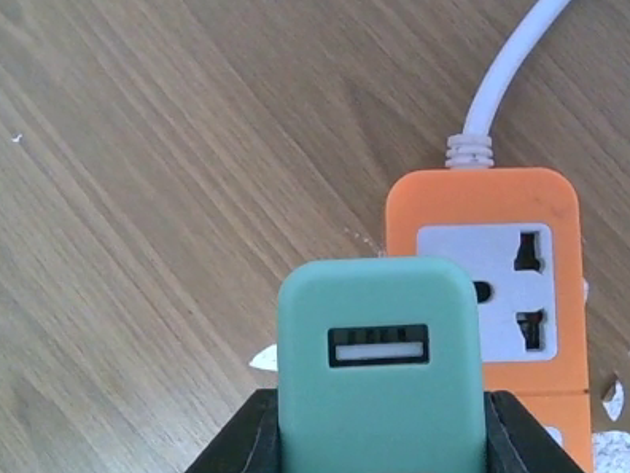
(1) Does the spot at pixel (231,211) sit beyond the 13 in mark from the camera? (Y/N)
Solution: N
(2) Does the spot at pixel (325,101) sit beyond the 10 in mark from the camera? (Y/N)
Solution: N
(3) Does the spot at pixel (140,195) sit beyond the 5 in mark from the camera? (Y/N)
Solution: Y
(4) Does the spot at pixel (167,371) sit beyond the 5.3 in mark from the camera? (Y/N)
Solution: Y
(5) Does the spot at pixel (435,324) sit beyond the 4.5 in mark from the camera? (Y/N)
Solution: N
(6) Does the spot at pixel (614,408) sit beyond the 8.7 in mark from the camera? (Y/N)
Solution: N
